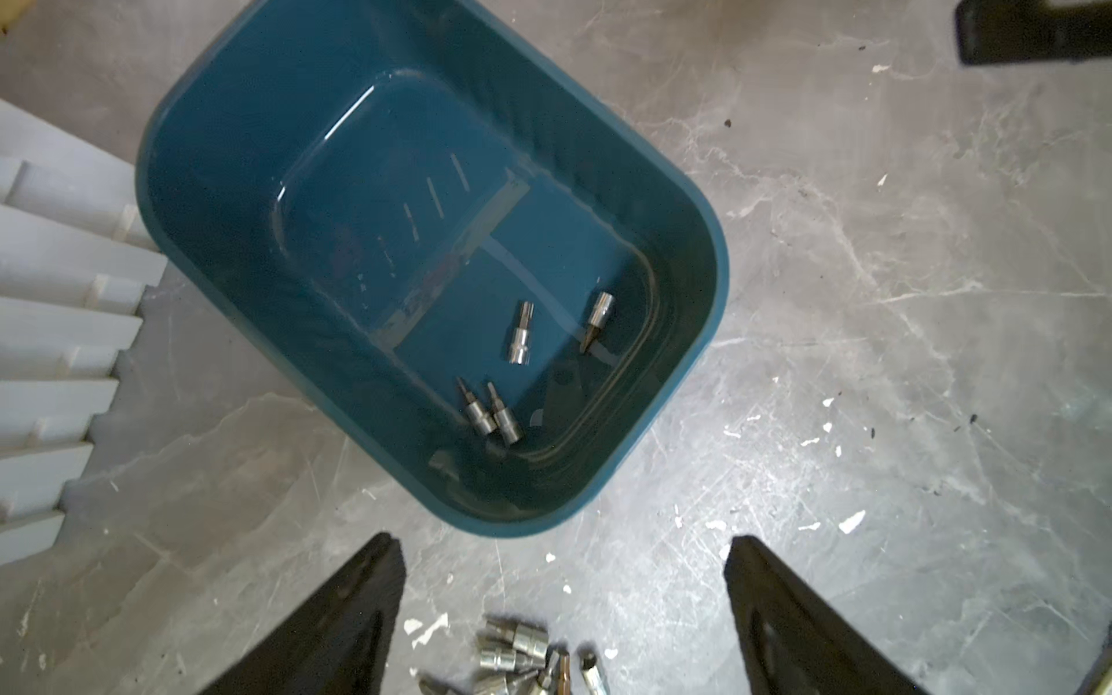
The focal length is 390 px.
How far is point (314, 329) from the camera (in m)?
0.195
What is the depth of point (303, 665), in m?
0.063
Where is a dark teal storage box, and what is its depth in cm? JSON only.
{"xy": [384, 179], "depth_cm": 23.0}
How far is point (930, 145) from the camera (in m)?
0.237
